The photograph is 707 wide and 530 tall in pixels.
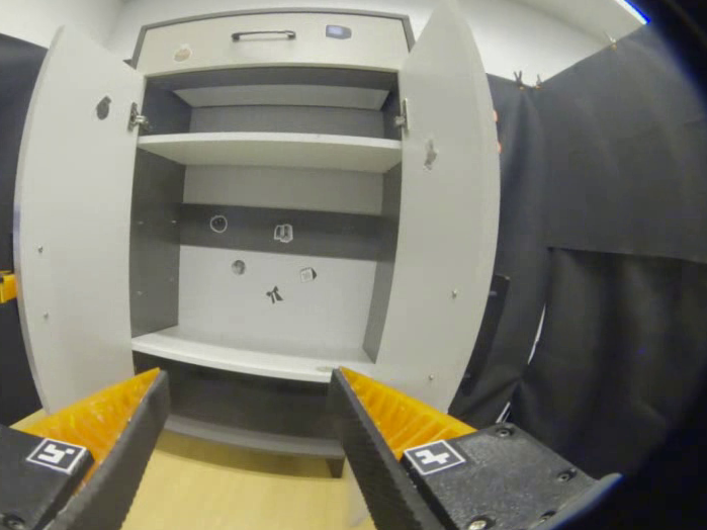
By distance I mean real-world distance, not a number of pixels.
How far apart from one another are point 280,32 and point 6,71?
986 mm

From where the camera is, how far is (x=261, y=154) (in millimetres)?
593

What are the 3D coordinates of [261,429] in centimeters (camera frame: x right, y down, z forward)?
(-18.5, 45.0, 66.4)

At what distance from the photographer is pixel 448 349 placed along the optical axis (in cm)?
30.6

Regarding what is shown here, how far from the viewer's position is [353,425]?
0.115m

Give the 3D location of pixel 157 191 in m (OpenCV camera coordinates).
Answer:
(-0.425, -0.188, 0.603)

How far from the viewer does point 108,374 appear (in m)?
0.446

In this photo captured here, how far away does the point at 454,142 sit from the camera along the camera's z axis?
0.311m

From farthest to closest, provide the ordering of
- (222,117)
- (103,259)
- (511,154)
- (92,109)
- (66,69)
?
(511,154), (222,117), (103,259), (92,109), (66,69)

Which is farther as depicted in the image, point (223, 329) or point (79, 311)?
point (223, 329)

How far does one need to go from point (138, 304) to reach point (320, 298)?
0.472 meters

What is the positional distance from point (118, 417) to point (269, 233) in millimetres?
776

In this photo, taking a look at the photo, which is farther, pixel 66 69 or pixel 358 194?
pixel 358 194

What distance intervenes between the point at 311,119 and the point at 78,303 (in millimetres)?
703

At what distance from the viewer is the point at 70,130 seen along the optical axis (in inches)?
10.79

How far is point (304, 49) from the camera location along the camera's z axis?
0.455 meters

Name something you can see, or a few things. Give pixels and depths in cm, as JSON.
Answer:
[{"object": "shoe cabinet", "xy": [273, 182], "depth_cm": 79.6}]

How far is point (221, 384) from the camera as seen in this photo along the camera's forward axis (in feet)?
2.198
